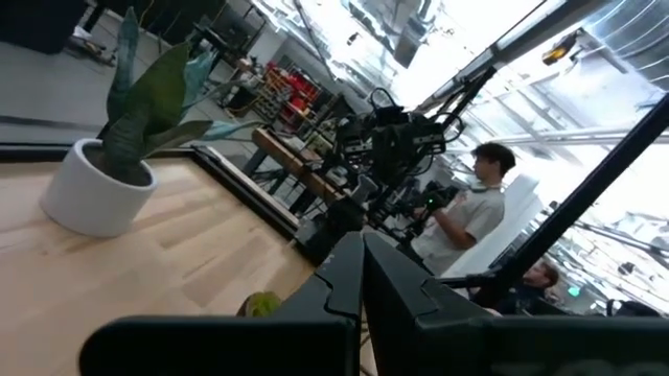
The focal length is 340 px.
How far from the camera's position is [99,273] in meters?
0.346

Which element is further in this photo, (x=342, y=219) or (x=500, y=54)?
(x=500, y=54)

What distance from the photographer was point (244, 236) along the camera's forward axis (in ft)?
2.123

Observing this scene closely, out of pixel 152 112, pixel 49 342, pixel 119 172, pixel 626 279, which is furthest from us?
pixel 626 279

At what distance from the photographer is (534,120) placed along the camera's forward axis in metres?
4.388

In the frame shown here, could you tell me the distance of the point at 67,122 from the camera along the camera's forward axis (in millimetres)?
2354

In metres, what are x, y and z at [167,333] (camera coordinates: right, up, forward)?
(-0.018, -0.015, 0.035)

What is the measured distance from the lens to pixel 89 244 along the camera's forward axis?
36.9 centimetres

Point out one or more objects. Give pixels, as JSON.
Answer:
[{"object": "person", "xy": [476, 209]}]

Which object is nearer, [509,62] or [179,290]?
[179,290]

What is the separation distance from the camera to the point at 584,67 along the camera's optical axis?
3272 millimetres

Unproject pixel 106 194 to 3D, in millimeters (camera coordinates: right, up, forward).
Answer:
(-249, -4, 363)

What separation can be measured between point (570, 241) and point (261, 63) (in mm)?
5096

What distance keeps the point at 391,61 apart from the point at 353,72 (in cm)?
59.9

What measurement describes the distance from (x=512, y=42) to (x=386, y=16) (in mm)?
2650

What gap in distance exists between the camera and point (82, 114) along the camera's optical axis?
8.523 ft

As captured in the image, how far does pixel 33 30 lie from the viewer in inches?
112.53

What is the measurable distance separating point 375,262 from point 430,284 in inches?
0.65
